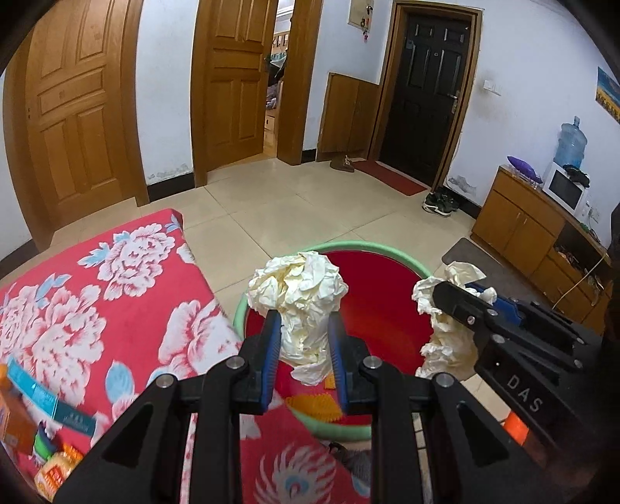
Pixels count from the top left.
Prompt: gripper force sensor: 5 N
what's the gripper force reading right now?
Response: The gripper force sensor reads 5 N.

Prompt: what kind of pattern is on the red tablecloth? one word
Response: Floral

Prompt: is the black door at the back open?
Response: No, the black door is shut.

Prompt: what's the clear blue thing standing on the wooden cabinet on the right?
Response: It's a large water jug.

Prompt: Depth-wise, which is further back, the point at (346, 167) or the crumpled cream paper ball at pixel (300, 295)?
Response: the point at (346, 167)

